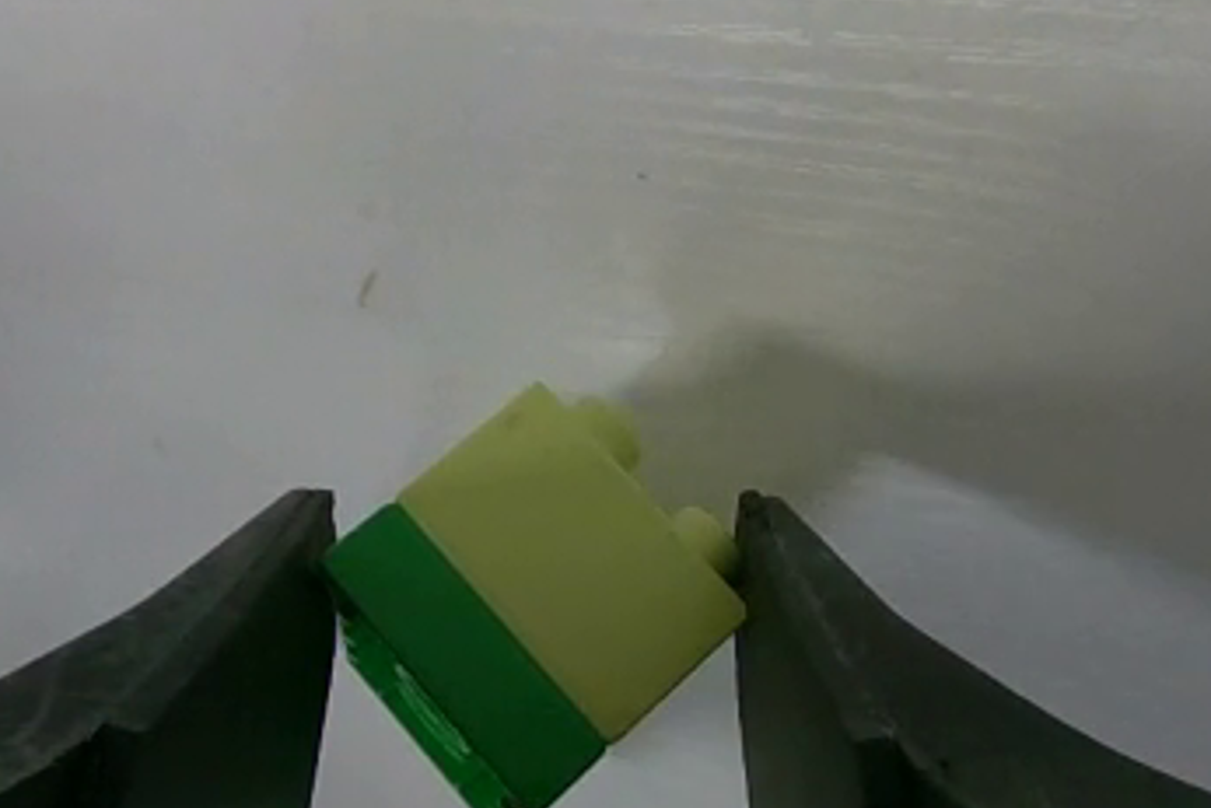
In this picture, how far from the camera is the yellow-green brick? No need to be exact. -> roughly 13 cm
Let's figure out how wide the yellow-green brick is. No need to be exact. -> roughly 2 cm
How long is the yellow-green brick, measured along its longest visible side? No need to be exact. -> roughly 3 cm
